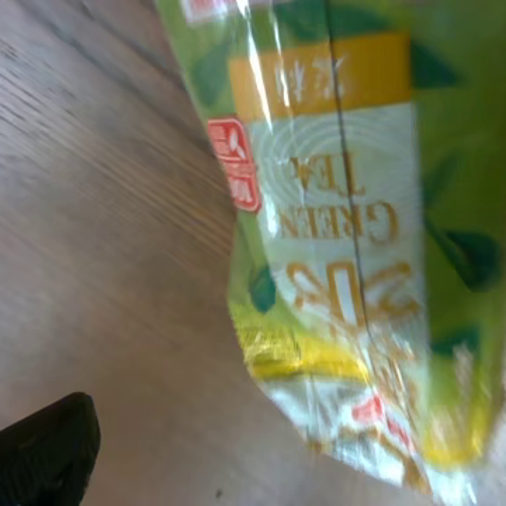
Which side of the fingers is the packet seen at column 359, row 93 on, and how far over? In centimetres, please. right by 0.7cm
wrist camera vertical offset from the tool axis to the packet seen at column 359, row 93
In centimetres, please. up by 6.4cm
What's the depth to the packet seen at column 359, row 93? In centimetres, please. 7.0cm
